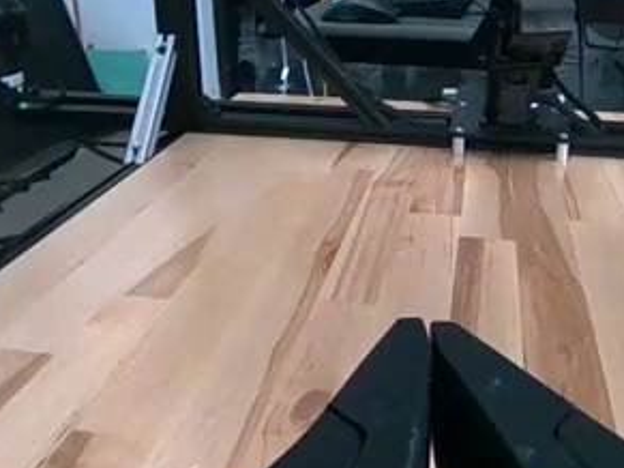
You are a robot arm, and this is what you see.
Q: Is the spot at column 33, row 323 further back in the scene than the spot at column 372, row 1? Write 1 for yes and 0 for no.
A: 0
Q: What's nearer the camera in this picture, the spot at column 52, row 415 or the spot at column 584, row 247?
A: spot at column 52, row 415
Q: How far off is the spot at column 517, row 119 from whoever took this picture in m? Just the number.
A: 0.731
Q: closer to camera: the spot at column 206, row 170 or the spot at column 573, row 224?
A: spot at column 573, row 224
